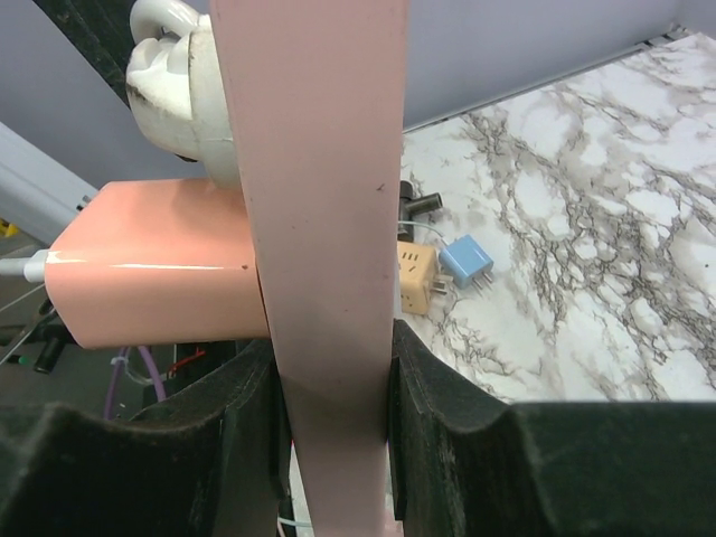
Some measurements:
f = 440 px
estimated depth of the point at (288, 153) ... 7.2 cm.
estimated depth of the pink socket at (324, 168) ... 7.4 cm.
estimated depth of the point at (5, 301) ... 64.6 cm.
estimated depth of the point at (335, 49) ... 6.3 cm.
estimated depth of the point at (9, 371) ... 55.7 cm.
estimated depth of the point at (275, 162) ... 7.2 cm.
